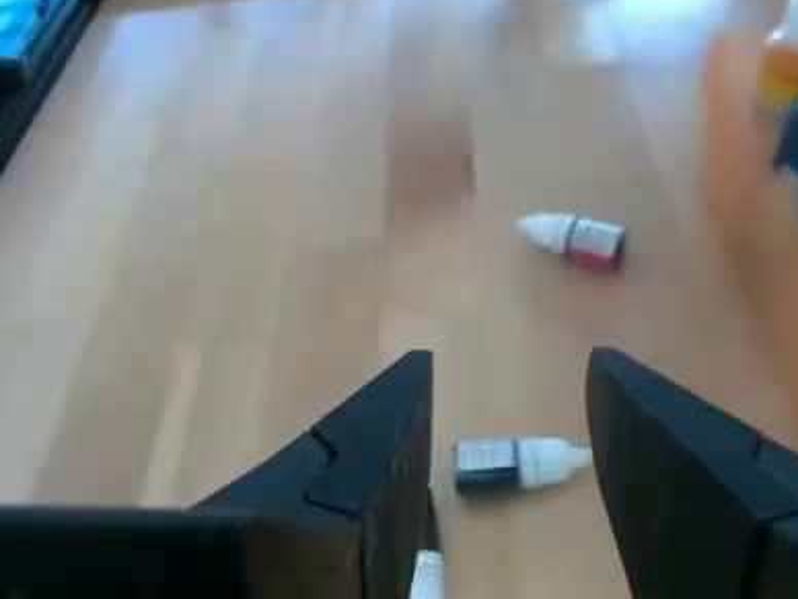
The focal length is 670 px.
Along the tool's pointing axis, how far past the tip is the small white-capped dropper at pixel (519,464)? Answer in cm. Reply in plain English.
Only counting the approach direction, the small white-capped dropper at pixel (519,464) is forward of the fingertip plane by 9.8 centimeters.
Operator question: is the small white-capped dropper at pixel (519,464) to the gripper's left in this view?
No.
